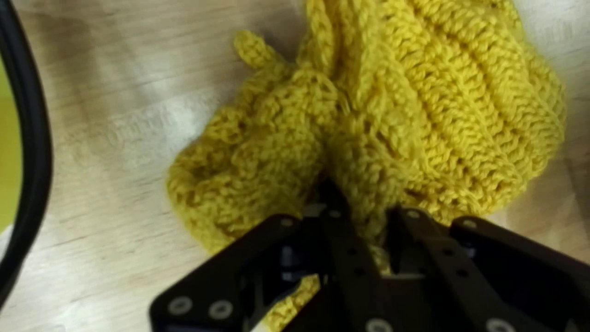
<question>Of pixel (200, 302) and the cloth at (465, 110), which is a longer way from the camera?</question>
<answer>The cloth at (465, 110)</answer>
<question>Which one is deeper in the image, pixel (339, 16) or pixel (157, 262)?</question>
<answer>Pixel (157, 262)</answer>
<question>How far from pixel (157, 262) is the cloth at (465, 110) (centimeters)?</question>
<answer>16.9 centimeters</answer>
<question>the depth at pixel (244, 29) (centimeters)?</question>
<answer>15.8 centimeters</answer>
